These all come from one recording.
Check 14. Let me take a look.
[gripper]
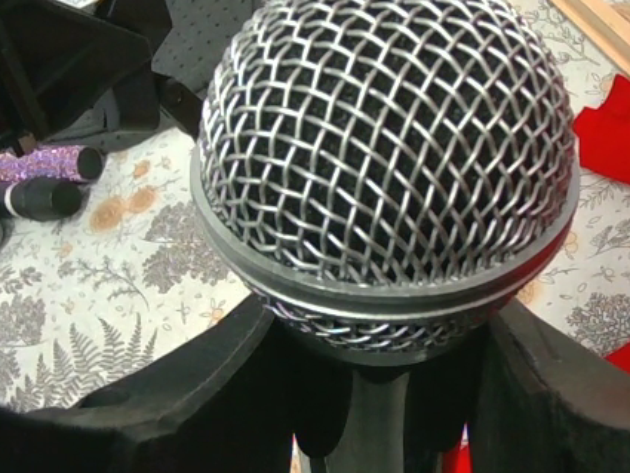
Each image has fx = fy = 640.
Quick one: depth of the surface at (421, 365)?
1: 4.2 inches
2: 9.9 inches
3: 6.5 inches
1: 4.2 inches
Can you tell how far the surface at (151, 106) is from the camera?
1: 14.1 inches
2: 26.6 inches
1: 14.1 inches
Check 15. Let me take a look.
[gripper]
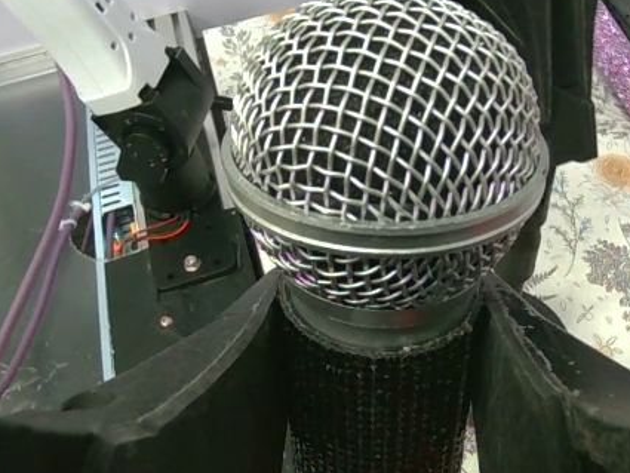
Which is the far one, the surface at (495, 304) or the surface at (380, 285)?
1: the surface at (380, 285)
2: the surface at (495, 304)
2: the surface at (495, 304)
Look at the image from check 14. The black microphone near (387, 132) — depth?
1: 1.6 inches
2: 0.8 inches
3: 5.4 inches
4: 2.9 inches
4: 2.9 inches
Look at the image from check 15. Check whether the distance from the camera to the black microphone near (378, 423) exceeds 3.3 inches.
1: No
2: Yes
2: Yes
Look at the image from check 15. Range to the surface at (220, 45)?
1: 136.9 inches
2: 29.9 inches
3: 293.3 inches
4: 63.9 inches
2: 29.9 inches
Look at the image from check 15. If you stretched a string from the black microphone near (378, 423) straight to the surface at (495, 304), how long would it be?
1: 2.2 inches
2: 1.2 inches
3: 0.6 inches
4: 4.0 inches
2: 1.2 inches
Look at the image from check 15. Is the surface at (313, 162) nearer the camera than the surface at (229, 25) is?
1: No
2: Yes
2: Yes
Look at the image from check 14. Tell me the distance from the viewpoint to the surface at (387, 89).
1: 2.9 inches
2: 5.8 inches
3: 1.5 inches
1: 2.9 inches
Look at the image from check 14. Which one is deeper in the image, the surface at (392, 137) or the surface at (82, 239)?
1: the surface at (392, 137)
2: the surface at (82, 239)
2: the surface at (82, 239)
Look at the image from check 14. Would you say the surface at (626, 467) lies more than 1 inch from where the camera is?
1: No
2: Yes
2: Yes
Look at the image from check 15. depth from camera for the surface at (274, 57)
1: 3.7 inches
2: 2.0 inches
1: 3.7 inches
